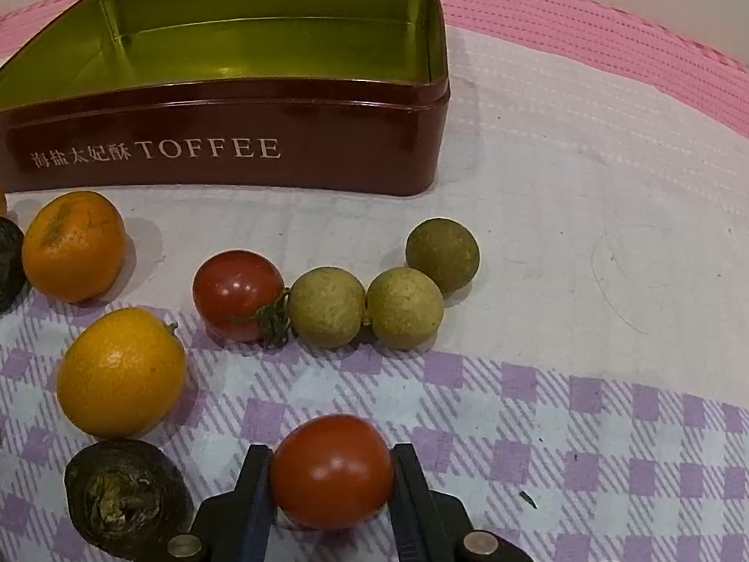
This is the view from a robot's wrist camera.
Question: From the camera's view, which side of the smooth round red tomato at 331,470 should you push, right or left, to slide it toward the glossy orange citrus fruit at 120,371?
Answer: right

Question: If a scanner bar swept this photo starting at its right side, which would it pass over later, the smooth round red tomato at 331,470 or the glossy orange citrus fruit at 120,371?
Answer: the glossy orange citrus fruit

